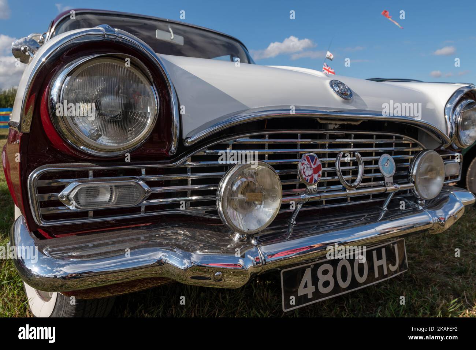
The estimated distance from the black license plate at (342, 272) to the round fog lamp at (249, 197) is 0.47 m.
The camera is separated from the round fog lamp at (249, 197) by 1.20 m.
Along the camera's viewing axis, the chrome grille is 1.30 m out.
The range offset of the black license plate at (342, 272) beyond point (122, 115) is 0.33 m.
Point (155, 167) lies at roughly 1.17 m from the camera.
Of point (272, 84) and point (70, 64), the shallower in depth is point (70, 64).
